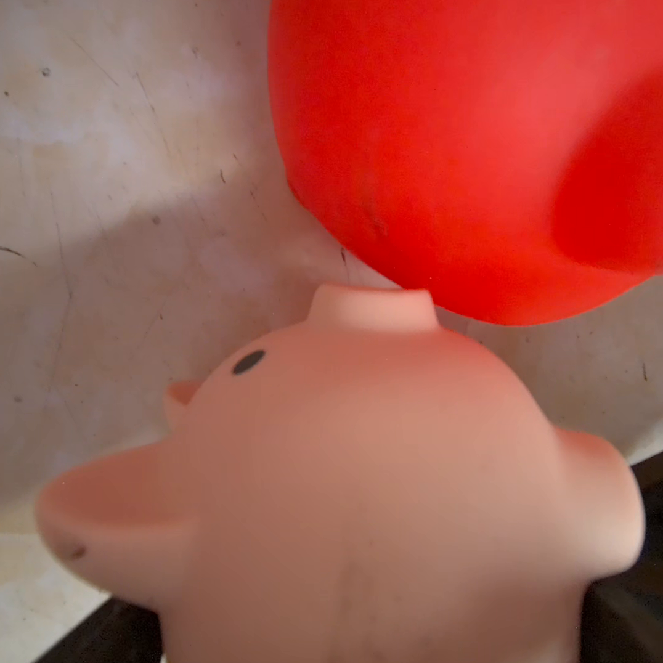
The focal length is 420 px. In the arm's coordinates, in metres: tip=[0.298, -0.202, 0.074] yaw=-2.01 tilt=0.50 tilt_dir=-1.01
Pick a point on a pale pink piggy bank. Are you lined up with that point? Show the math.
Pale pink piggy bank: pixel (365, 533)
Going straight down, the gripper lands at: (365, 591)
Error right in the image ~ -0.009 m
Error up in the image ~ 0.026 m
Image right, in the arm's axes = (cos(yaw), sin(yaw)) = (cos(-2.01), sin(-2.01)) = (-0.425, -0.905)
Image up, in the arm's axes = (-sin(yaw), cos(yaw)) = (0.905, -0.425)
Move = error right * image right + error up * image up = -0.009 * (-0.425, -0.905) + 0.026 * (0.905, -0.425) = (0.027, -0.003) m
Target = tip + move = (0.298, -0.202) + (0.027, -0.003) = (0.325, -0.205) m
Length of the move = sqrt(0.027**2 + (-0.003)**2) = 0.027 m
Lined up (within 0.02 m)? 0.027 >= 0.02, so no
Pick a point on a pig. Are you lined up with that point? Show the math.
Pig: pixel (533, 148)
Going straight down, the gripper lands at: (365, 591)
Error right in the image ~ 0.020 m
Error up in the image ~ 0.084 m
Image right, in the arm's axes = (cos(yaw), sin(yaw)) = (cos(-2.01), sin(-2.01)) = (-0.425, -0.905)
Image up, in the arm's axes = (-sin(yaw), cos(yaw)) = (0.905, -0.425)
Move = error right * image right + error up * image up = 0.020 * (-0.425, -0.905) + 0.084 * (0.905, -0.425) = (0.068, -0.054) m
Target = tip + move = (0.298, -0.202) + (0.068, -0.054) = (0.366, -0.256) m
Length of the move = sqrt(0.068**2 + (-0.054)**2) = 0.087 m
Lined up (within 0.02 m)? 0.087 >= 0.02, so no
